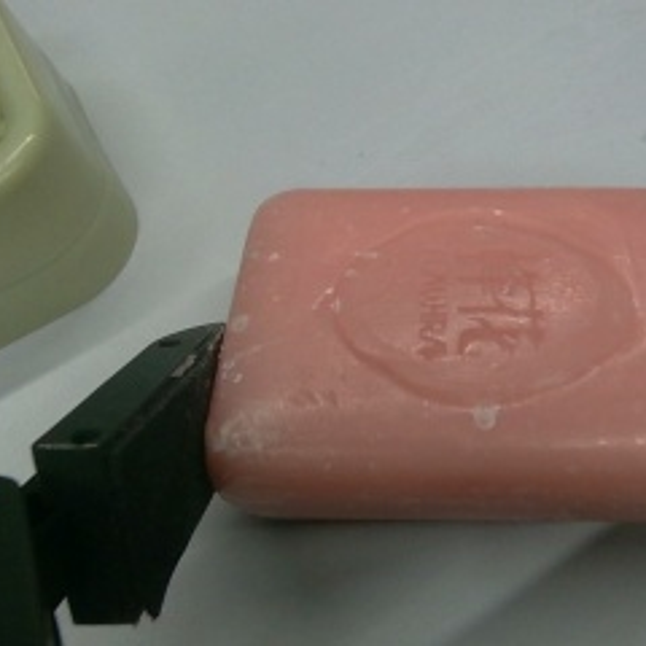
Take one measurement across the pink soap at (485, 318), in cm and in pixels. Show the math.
Real size ≈ 4.9 cm
Edges: (485, 192), (485, 518)
Apparent size = 518 − 192 = 326 px
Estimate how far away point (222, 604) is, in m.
0.097
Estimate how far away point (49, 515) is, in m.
0.063
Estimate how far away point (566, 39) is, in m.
0.155
